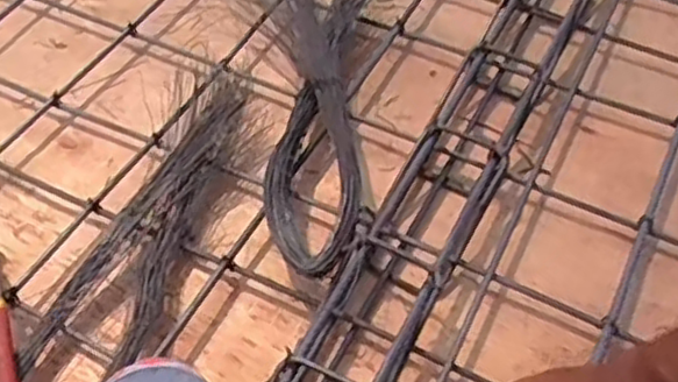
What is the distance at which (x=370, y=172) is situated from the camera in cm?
79.9

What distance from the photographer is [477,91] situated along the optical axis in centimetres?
87.2

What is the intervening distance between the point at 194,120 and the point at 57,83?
0.21 m

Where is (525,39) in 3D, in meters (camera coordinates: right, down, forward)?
(0.215, -0.177, 0.942)

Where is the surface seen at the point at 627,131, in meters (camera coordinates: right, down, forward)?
(0.294, -0.062, 0.842)

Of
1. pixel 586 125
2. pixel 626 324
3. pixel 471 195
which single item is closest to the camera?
pixel 626 324

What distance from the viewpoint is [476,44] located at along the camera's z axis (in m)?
0.88

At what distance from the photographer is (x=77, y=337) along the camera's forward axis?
0.67 m

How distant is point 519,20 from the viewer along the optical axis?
37.13 inches

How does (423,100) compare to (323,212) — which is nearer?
(323,212)

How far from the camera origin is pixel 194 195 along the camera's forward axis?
0.76m

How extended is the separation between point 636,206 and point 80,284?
1.720 feet

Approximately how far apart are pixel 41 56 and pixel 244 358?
465mm

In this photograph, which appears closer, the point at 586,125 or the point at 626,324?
the point at 626,324

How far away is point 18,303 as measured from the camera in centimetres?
68.0

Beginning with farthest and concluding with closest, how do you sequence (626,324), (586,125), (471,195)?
(586,125)
(471,195)
(626,324)

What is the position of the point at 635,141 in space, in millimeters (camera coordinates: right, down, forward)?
(298, -51, 832)

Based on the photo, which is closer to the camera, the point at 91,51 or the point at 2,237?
the point at 2,237

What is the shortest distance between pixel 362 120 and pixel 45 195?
1.071 feet

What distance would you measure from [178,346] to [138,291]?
0.06 m

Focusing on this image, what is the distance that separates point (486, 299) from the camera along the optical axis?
0.71m

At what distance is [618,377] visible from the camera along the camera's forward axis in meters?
0.51

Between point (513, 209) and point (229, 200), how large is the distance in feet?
0.89
